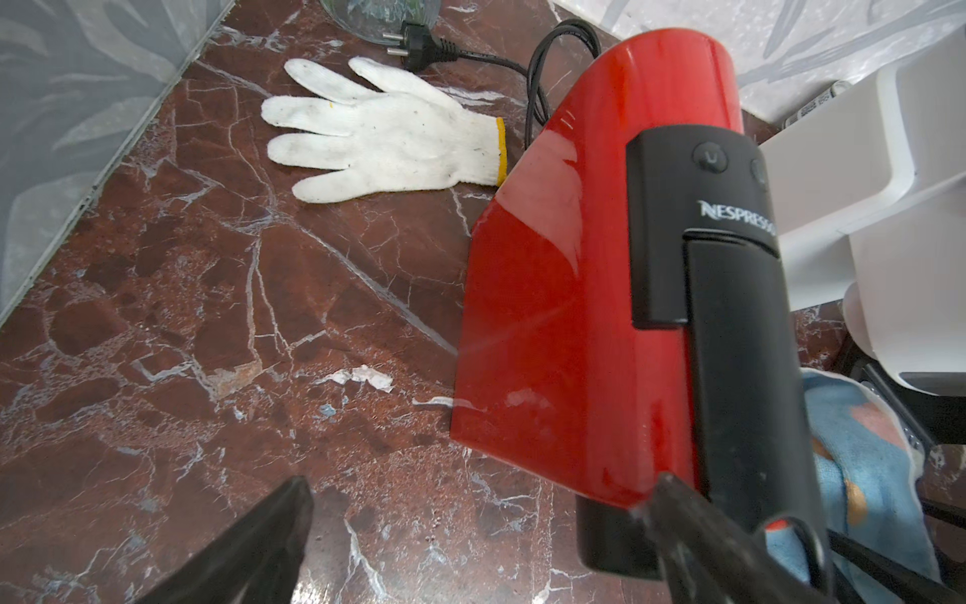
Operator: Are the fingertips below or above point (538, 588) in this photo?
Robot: Above
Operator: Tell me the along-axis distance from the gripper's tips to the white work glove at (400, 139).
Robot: Approx. 27.3 cm
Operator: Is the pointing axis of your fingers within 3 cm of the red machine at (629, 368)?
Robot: No
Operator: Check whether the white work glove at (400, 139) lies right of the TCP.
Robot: No
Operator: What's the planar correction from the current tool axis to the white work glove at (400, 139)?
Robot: 7.2 cm left, 7.1 cm up
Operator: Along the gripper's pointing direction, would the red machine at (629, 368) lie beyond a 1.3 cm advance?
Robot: Yes
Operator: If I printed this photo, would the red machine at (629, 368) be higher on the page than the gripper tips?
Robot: Yes
